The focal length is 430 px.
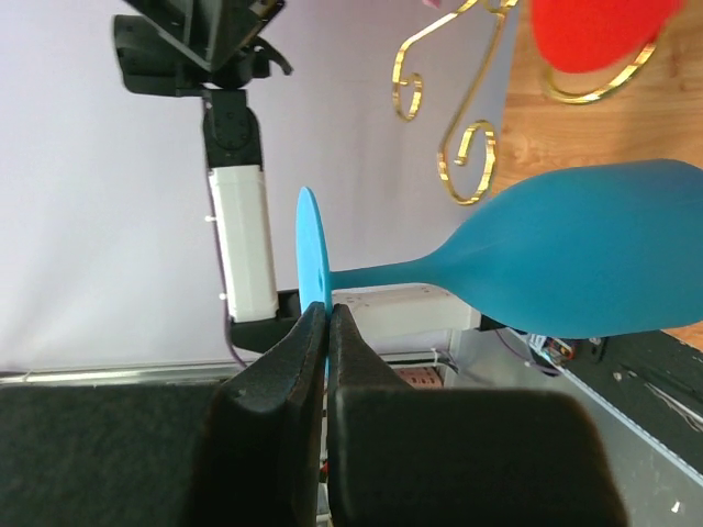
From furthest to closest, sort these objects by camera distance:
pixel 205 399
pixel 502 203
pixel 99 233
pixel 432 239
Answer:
pixel 432 239 > pixel 99 233 > pixel 502 203 > pixel 205 399

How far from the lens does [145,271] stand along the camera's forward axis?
0.787 m

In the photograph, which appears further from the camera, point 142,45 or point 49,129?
point 49,129

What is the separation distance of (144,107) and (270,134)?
0.210 m

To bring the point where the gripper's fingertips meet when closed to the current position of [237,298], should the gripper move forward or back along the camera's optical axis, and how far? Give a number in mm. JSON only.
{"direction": "forward", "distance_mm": 332}

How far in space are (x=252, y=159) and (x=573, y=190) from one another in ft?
1.097

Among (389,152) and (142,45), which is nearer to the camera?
(142,45)

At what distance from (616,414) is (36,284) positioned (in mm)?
929

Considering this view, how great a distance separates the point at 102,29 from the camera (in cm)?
65.4

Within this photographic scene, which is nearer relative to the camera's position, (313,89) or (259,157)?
(259,157)

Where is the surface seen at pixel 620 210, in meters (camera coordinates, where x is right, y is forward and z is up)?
(0.102, 0.160, 0.019)

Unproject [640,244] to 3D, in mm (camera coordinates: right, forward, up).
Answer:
(106, 154, 6)

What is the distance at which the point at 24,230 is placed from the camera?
0.719 meters

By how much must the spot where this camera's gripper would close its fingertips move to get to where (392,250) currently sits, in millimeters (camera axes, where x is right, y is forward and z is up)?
(98, 740, 40)

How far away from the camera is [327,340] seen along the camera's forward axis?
118 mm

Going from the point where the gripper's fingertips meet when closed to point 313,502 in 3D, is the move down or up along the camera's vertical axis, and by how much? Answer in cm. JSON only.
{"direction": "down", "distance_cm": 3.0}

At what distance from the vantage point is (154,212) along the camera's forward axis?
75.9cm

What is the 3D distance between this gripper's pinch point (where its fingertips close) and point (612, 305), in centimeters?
10.2

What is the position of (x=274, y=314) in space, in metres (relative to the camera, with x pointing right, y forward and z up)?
(-0.087, 0.501, -0.063)

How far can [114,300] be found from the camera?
79.1 cm

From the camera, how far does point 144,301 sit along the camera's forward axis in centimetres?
80.3

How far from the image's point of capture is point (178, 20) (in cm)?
30.7

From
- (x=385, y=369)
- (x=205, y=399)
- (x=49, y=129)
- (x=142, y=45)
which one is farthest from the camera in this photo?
(x=49, y=129)

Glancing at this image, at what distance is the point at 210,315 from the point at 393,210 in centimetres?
42.0

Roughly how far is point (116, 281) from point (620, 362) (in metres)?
0.809

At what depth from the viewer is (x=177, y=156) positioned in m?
0.738

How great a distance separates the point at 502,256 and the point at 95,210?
2.506 ft
